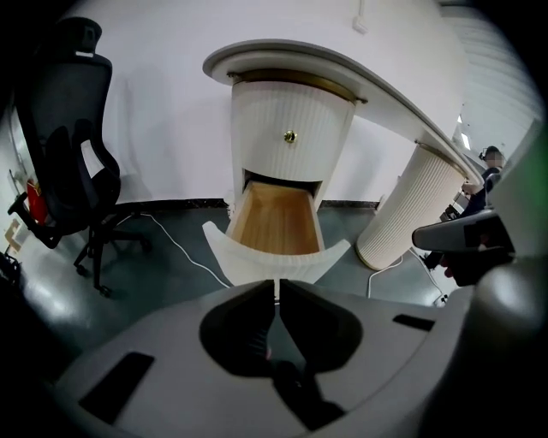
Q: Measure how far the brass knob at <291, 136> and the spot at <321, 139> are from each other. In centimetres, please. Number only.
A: 7.5
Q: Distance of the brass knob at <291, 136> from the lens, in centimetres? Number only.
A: 24.1
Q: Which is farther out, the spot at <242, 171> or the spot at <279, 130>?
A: spot at <242, 171>
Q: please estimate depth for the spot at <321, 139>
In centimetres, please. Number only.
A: 25.8
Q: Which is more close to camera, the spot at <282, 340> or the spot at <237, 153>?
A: spot at <237, 153>
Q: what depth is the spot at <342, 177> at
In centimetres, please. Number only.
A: 84.3
